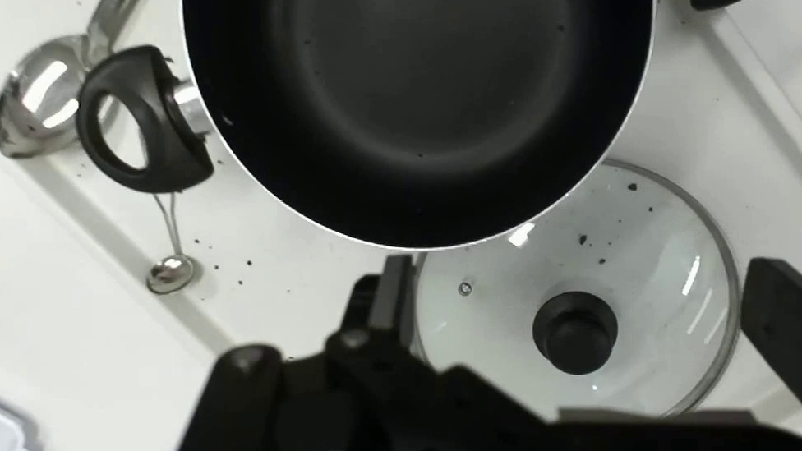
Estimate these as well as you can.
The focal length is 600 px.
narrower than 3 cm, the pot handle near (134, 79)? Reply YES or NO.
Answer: NO
